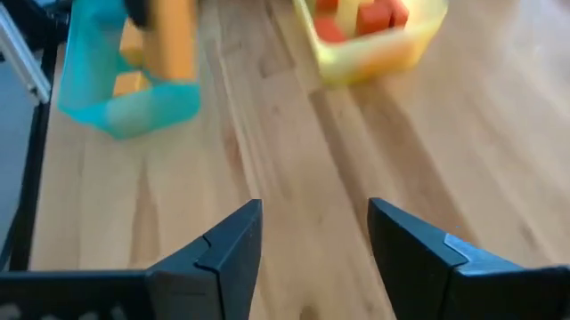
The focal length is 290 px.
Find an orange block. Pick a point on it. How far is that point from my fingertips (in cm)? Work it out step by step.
Where the fingertips would meet: pixel (318, 210), depth ≈ 10.9 cm
Orange block: pixel (369, 26), depth ≈ 32.3 cm
Forward = object depth - fingertip depth = 32.3 - 10.9 = 21.4 cm
Right of the fingertips ≈ 7.8 cm
Down from the fingertips ≈ -17.0 cm
Total distance = sqrt(forward^2 + right^2 + down^2) = sqrt(21.4^2 + 7.8^2 + (-17.0)^2) = 28.4 cm
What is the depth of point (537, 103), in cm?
28.4
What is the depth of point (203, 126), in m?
0.325
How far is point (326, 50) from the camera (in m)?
0.270
